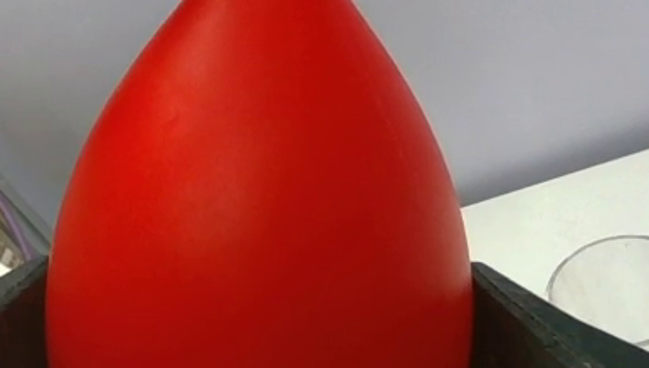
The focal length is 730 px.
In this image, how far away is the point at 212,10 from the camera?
99mm

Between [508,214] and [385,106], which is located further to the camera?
[508,214]

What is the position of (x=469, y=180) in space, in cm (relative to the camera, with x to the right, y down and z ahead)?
(12.9, -0.3, 66.7)

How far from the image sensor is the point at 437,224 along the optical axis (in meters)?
0.110

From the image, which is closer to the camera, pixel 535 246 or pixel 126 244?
pixel 126 244

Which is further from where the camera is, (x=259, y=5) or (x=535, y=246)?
(x=535, y=246)

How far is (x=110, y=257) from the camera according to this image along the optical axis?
100 mm

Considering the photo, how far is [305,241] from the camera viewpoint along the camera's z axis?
0.315 ft

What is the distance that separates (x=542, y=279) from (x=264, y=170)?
1.661 ft

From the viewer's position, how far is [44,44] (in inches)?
23.54

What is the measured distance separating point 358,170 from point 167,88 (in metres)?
0.029

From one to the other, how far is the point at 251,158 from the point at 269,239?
0.011 m

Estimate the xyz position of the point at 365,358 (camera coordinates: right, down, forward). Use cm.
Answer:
(0.6, 2.4, 10.1)

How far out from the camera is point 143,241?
0.320 ft

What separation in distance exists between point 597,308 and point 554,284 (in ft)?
0.059

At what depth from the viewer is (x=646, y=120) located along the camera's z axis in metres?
0.620

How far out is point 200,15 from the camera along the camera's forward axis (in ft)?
0.329

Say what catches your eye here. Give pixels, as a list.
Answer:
- wine glass (254,286)
